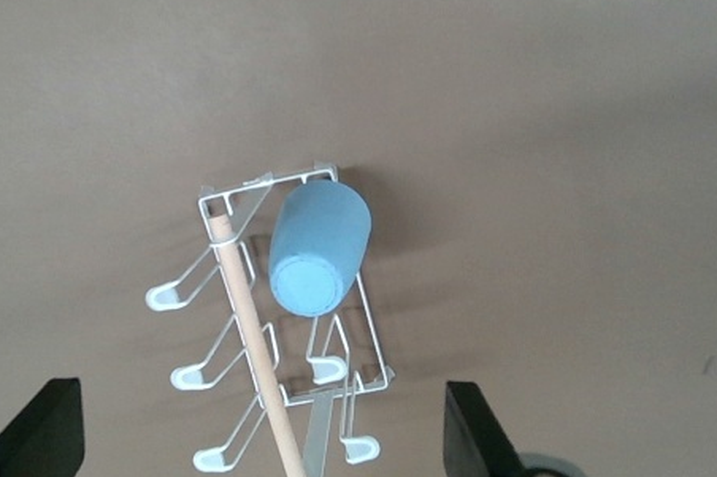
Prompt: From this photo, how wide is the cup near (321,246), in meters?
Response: 0.069 m.

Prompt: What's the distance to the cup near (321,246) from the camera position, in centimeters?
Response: 43.7 cm.

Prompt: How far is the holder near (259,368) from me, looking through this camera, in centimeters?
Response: 43.3 cm.

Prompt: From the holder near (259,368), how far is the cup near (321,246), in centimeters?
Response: 9.6 cm.

